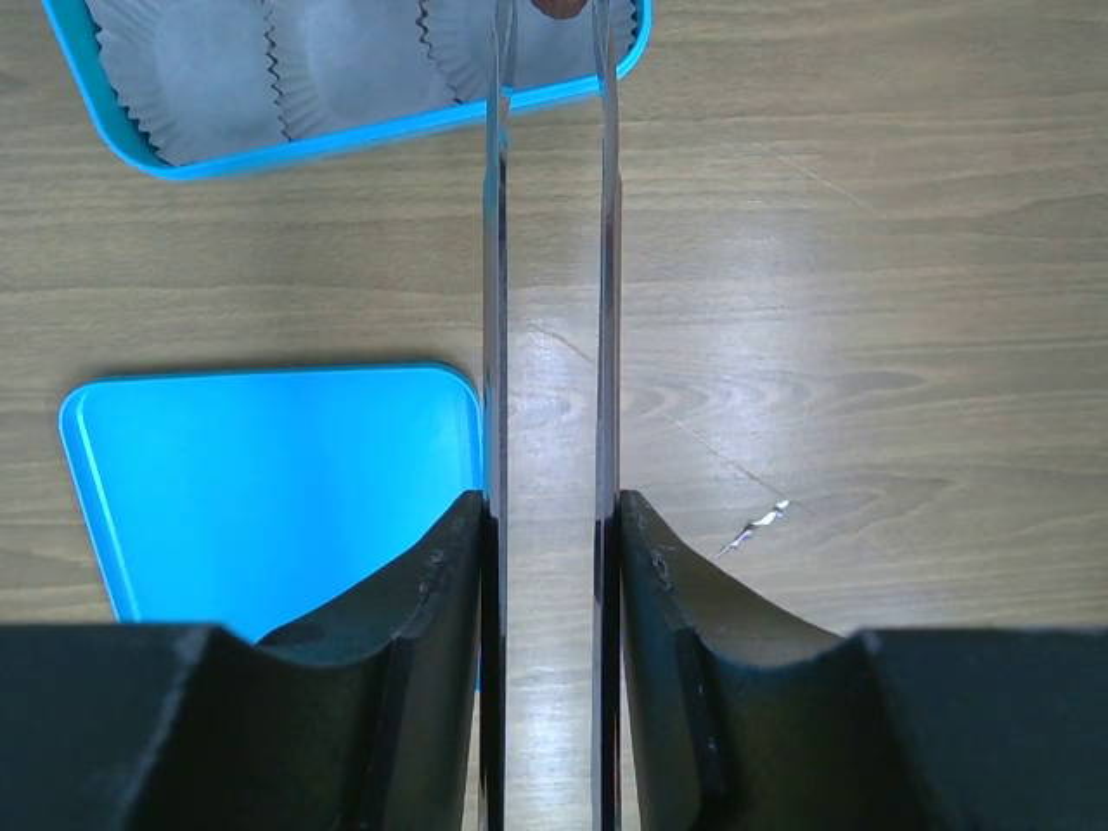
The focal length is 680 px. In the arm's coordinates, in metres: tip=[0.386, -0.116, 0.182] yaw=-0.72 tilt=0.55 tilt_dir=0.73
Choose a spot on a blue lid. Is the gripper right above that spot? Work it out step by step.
Blue lid: at (244, 494)
Where the gripper would land: (527, 337)
Offset right in the image: about -0.138 m
Offset up in the image: about -0.073 m
Image right, in the arm's axes = (cos(yaw), sin(yaw)) = (cos(-0.72), sin(-0.72)) = (0.752, -0.659)
Image up, in the arm's axes = (-sin(yaw), cos(yaw)) = (0.659, 0.752)
Move = offset right * image right + offset up * image up = -0.138 * (0.752, -0.659) + (-0.073) * (0.659, 0.752) = (-0.152, 0.036) m
New position = tip + move = (0.386, -0.116) + (-0.152, 0.036) = (0.234, -0.080) m
Length of the move = sqrt((-0.152)^2 + 0.036^2) = 0.156 m
Lined up (within 0.02 m)? 0.156 >= 0.02, so no
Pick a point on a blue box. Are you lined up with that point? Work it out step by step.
Blue box: at (75, 30)
Where the gripper would land: (527, 337)
Offset right in the image: about -0.143 m
Offset up in the image: about 0.115 m
Image right, in the arm's axes = (cos(yaw), sin(yaw)) = (cos(-0.72), sin(-0.72)) = (0.752, -0.659)
Image up, in the arm's axes = (-sin(yaw), cos(yaw)) = (0.659, 0.752)
Move = offset right * image right + offset up * image up = -0.143 * (0.752, -0.659) + 0.115 * (0.659, 0.752) = (-0.032, 0.181) m
New position = tip + move = (0.386, -0.116) + (-0.032, 0.181) = (0.354, 0.065) m
Length of the move = sqrt((-0.032)^2 + 0.181^2) = 0.184 m
Lined up (within 0.02 m)? 0.184 >= 0.02, so no
